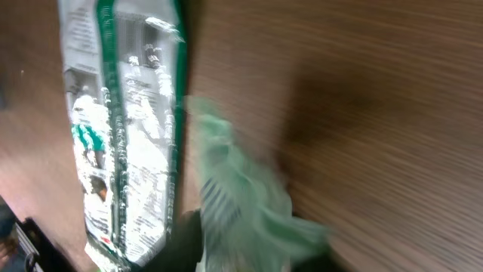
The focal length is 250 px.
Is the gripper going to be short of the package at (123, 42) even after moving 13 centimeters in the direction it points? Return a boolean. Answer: False
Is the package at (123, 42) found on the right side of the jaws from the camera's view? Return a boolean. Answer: False
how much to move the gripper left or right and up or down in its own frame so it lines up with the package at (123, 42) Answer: 7.9 centimeters to the left, 6.0 centimeters up
